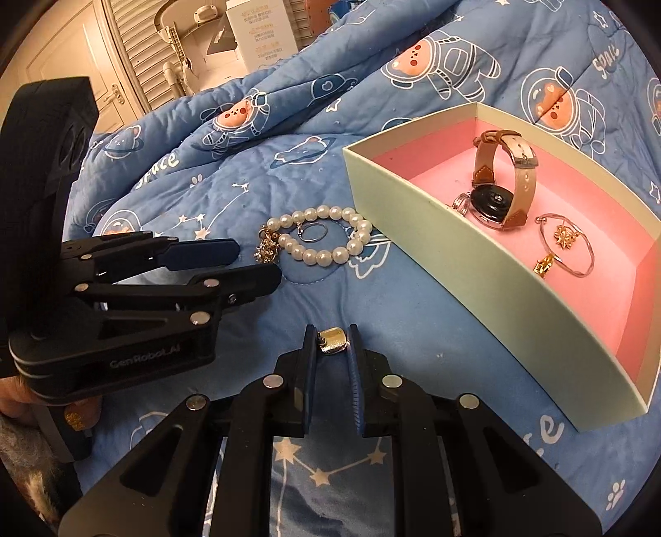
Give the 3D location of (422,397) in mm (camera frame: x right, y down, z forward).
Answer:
(30, 42, 70)

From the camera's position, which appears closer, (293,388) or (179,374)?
(293,388)

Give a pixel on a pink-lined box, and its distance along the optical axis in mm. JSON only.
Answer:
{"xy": [434, 226], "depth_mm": 104}

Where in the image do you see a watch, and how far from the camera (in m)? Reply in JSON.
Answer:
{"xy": [502, 186], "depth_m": 0.148}

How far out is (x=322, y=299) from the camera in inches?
5.41

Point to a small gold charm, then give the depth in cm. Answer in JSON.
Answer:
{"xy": [333, 340], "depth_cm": 11.6}

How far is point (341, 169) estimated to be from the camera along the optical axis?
20.8 centimetres

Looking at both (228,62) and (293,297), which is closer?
(293,297)

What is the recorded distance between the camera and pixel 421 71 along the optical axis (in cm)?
17.2

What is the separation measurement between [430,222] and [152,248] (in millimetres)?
154

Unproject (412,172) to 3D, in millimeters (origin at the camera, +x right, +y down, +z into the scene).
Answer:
(64, -72, 179)

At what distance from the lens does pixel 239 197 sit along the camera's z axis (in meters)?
0.205

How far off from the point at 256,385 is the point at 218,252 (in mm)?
109

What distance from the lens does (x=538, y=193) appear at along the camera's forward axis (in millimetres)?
147

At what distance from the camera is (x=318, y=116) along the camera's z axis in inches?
9.78

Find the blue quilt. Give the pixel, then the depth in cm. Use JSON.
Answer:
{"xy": [414, 321], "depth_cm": 11.7}

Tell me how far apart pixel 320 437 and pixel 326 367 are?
1.33 inches

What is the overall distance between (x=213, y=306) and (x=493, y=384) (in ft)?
0.418

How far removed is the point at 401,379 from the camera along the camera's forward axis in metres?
0.080

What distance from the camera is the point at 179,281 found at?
16.0 centimetres

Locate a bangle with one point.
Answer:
[568, 248]

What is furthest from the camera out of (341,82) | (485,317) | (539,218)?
(341,82)
